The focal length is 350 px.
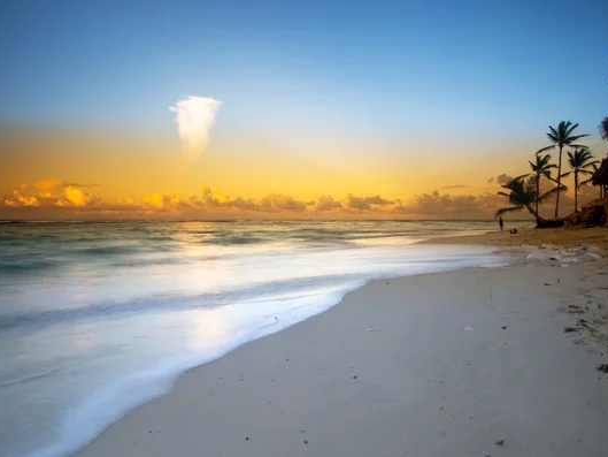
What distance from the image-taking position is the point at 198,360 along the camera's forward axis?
4.50m

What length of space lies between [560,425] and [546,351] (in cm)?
142

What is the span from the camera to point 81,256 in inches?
897

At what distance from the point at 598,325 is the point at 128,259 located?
21.7 meters

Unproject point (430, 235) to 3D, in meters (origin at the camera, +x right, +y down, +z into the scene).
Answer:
(15.24, 0.85, 42.31)

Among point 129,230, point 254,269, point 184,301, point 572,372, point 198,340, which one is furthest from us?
point 129,230

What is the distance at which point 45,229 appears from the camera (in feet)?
199

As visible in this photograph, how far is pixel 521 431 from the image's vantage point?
8.20 feet

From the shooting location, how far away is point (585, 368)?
10.8 ft

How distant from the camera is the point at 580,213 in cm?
2717

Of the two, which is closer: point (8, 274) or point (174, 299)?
point (174, 299)

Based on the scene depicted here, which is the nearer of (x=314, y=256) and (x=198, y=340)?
(x=198, y=340)

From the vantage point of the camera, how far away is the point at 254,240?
133 ft

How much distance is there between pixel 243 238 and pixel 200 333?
122 feet

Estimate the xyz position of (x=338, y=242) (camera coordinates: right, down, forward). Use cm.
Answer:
(332, 135, 3388)

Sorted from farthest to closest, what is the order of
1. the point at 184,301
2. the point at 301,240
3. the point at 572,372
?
the point at 301,240 → the point at 184,301 → the point at 572,372

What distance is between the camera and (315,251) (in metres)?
23.3

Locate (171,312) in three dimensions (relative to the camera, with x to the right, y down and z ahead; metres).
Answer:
(-2.83, 1.80, 7.49)

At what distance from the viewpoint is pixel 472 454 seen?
2322 mm

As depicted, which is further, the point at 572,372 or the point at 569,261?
the point at 569,261

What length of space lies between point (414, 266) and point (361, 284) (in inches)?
168

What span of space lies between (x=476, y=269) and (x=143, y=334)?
29.0ft

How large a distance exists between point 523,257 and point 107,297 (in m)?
13.8
